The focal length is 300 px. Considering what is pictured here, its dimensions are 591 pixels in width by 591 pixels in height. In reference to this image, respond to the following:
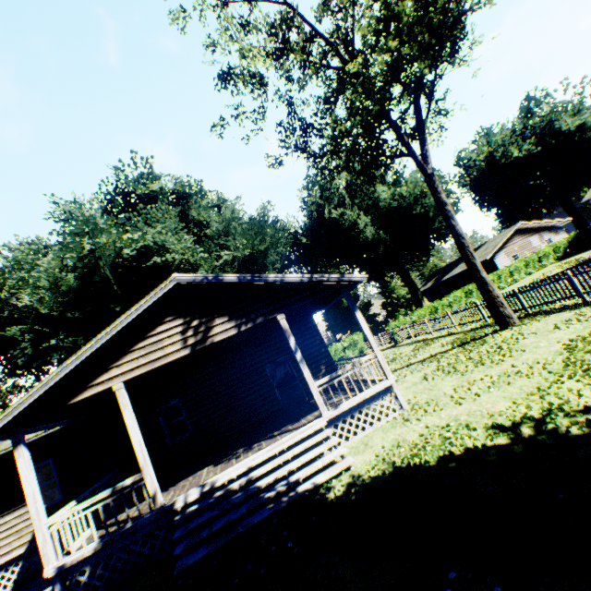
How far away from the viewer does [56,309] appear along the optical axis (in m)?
19.1

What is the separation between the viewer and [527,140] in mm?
40000

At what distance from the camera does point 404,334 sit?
25.0 m

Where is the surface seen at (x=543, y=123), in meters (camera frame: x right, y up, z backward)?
(33.85, 23.51, -40.34)

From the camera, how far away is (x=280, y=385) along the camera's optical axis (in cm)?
2347

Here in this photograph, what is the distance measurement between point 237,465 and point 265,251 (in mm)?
21626

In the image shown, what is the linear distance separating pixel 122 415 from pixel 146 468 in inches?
220

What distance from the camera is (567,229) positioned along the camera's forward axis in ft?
261

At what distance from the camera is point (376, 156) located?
15539mm

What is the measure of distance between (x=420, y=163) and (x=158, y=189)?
26279 millimetres

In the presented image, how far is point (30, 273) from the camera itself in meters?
19.9

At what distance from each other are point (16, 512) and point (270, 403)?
9.95 m

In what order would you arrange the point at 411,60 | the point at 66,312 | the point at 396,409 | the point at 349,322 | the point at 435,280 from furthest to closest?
1. the point at 349,322
2. the point at 435,280
3. the point at 66,312
4. the point at 411,60
5. the point at 396,409

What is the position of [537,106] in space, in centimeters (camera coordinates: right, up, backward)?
(3353, 2612, -4088)

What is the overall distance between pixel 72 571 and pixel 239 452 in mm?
4637

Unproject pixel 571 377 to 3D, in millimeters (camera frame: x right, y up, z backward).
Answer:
(6202, -1839, -6648)

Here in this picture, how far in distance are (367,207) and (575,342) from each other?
3365 centimetres

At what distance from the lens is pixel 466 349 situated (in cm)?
1329

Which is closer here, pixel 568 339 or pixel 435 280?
pixel 568 339

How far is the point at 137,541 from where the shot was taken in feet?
30.4

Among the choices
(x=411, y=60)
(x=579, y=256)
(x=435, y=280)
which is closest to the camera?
(x=411, y=60)

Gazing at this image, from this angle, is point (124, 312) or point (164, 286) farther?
point (124, 312)

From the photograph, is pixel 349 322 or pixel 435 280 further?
pixel 349 322
